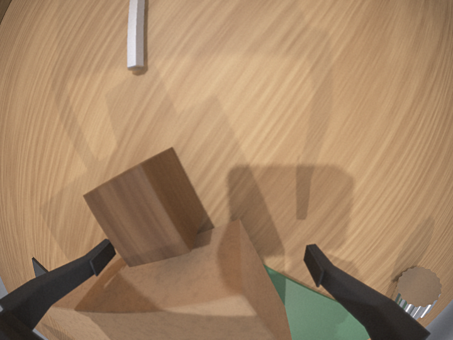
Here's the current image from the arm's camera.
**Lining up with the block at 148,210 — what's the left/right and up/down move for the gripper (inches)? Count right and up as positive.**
[-0.5, 1.4]

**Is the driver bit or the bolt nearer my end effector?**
driver bit

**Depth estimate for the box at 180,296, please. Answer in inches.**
2.4

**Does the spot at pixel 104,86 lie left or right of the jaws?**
left

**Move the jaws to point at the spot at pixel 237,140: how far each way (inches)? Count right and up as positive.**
[0.6, 2.2]

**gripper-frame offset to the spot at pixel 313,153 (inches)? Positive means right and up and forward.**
[2.1, 2.0, 0.5]

